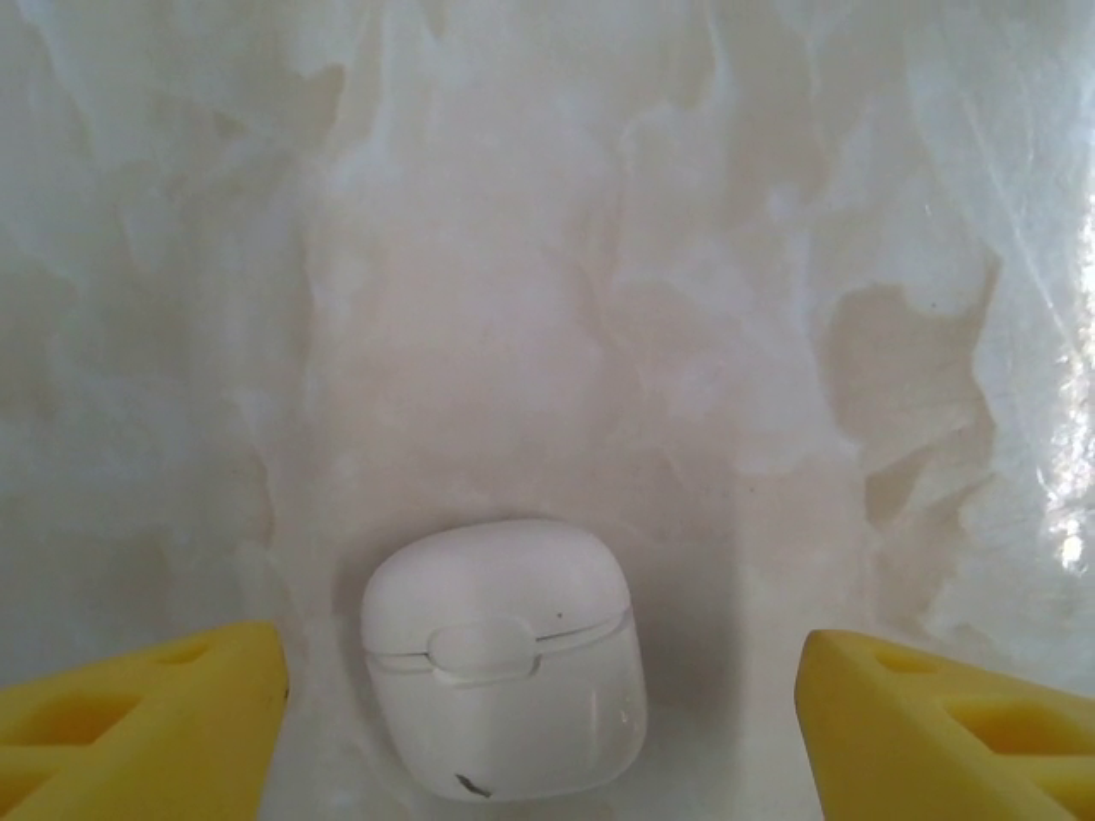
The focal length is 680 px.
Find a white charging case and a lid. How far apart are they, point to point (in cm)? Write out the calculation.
White charging case: at (500, 640), depth ≈ 10.3 cm
Lid: at (544, 577), depth ≈ 10.5 cm
Gap across the image ≈ 1.2 cm
Depth gap = 10.5 - 10.3 = 0.2 cm
Total distance = √(gap across the image² + depth gap²) = √(1.2² + 0.2²) = 1.2 cm
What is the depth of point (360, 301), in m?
0.119
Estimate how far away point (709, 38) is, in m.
0.104
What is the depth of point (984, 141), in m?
0.102
